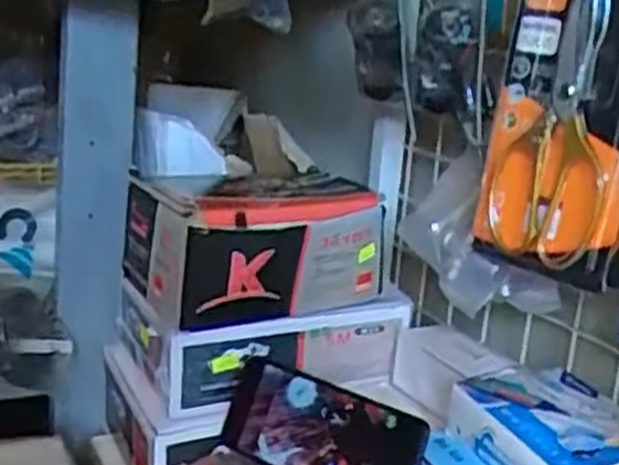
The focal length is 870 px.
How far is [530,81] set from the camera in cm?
62.2

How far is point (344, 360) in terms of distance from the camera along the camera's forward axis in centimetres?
75.4

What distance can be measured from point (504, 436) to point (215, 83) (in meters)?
0.709

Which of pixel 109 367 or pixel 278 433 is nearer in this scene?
pixel 278 433

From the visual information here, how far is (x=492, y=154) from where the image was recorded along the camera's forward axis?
2.117 feet

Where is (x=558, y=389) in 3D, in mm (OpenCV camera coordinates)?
(186, 117, 642)

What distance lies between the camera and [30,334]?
0.800m

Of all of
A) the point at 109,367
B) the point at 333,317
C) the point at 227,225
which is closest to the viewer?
the point at 227,225

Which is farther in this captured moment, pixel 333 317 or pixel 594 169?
pixel 333 317

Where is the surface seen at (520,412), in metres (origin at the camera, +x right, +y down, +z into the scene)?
(0.147, 0.125, 0.602)

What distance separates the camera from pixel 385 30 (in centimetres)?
74.5

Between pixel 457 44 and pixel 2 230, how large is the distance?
44.2 centimetres

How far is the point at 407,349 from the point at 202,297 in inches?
7.79

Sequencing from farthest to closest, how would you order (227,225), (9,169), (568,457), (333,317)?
1. (9,169)
2. (333,317)
3. (227,225)
4. (568,457)

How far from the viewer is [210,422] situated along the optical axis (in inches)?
27.88

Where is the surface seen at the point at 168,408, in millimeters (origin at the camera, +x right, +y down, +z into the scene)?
(-111, 139, 703)

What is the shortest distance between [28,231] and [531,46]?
1.604ft

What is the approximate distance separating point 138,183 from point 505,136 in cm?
30.8

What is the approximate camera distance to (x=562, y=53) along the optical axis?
59.9 cm

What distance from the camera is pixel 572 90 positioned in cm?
58.8

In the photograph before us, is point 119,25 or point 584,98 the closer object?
point 584,98

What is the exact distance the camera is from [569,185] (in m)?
0.586

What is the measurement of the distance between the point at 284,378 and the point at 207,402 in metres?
0.068
